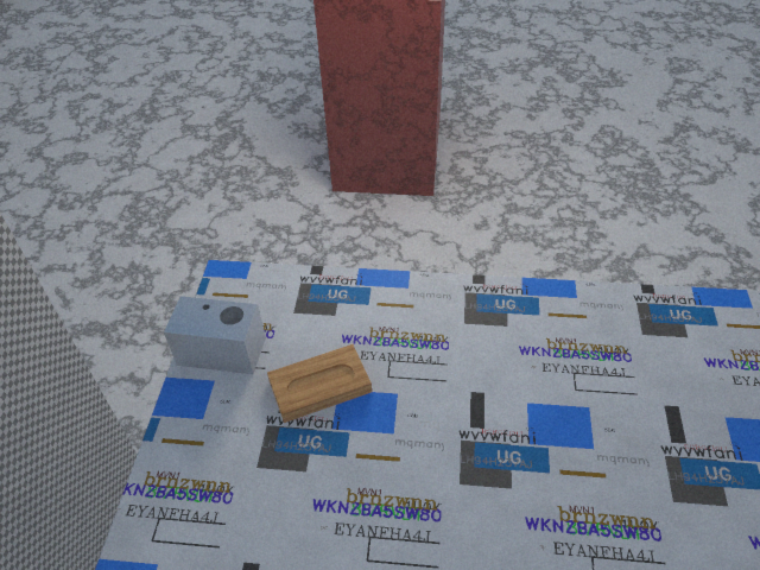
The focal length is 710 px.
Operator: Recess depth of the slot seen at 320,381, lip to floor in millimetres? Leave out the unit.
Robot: 4
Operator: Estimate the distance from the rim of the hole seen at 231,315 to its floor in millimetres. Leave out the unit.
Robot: 23
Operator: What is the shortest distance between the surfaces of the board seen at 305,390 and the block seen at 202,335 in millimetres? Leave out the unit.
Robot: 24
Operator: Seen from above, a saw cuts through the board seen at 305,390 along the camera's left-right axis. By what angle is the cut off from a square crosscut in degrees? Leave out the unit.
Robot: 70
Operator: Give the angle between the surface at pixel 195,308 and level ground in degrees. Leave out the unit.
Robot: 0
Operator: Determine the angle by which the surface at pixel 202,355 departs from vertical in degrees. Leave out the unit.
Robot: 0
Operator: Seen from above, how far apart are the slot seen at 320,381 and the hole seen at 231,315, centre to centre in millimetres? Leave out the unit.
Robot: 131
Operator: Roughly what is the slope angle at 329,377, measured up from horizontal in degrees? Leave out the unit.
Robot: 1
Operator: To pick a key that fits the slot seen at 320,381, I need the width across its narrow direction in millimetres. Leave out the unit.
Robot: 34
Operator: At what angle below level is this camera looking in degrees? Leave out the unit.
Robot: 48
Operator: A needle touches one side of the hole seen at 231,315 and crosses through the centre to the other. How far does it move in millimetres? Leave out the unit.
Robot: 30
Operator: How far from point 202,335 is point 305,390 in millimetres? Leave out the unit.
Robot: 144
